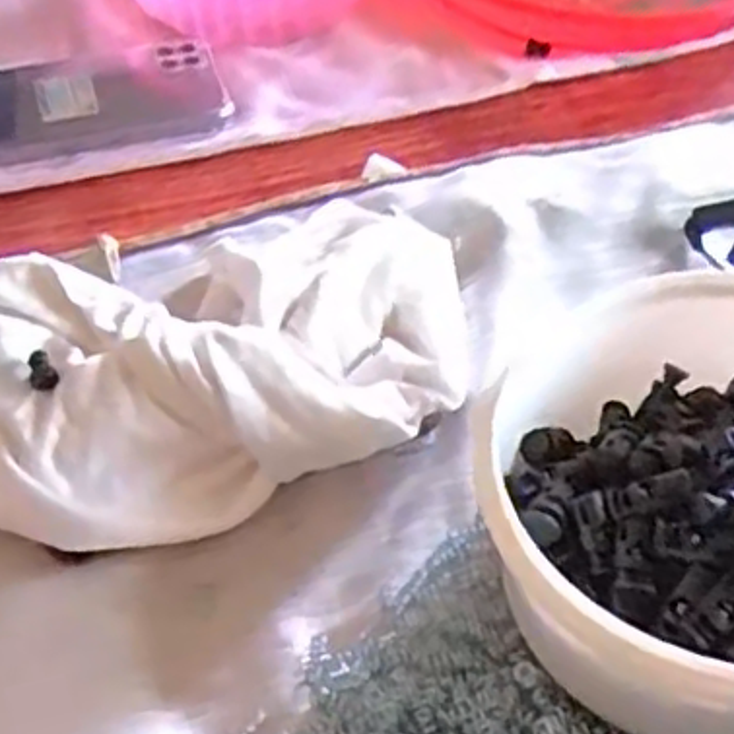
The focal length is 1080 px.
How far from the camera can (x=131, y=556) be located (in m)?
0.396

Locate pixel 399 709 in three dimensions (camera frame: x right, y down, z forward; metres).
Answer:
(0.011, 0.114, 0.351)

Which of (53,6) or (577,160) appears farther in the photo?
(53,6)

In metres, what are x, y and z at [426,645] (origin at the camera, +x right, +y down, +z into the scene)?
(0.021, 0.099, 0.376)

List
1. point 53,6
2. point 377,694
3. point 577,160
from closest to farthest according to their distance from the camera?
point 377,694 < point 577,160 < point 53,6

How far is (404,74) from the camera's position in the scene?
67.1cm

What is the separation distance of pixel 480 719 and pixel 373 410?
0.387ft

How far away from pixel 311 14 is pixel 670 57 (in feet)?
0.756

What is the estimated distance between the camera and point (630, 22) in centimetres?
68.5

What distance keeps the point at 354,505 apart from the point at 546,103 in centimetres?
31.8

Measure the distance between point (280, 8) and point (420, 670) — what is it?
49.3 centimetres

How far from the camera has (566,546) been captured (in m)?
0.347

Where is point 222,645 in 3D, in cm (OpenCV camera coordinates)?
(-5.2, 10.0, 38.0)

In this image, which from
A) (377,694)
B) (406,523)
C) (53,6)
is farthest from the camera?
(53,6)

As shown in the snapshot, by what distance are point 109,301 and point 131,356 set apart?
0.147 feet

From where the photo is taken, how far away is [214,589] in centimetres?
39.3

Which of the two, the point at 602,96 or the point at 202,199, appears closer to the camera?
the point at 202,199

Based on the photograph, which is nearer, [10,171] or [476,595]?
[476,595]

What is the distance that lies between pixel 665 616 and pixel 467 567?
3.63 inches

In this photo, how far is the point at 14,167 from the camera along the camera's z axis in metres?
0.600

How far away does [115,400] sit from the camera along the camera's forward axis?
40.6 centimetres

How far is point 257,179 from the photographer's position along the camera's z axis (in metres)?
0.602

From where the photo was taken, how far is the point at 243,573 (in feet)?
1.319
